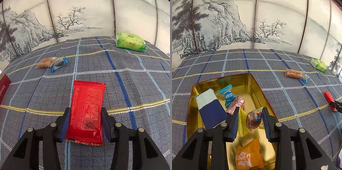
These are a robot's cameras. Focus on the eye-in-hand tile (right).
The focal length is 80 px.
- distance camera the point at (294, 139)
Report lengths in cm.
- 6.0 centimetres
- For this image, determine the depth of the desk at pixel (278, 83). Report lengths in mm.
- 288 millimetres
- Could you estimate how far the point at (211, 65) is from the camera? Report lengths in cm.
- 33.5 centimetres
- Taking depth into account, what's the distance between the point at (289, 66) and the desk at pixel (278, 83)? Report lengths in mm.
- 175 millimetres
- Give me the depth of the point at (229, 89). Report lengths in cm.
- 21.0 centimetres
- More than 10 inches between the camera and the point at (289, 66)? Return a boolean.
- true
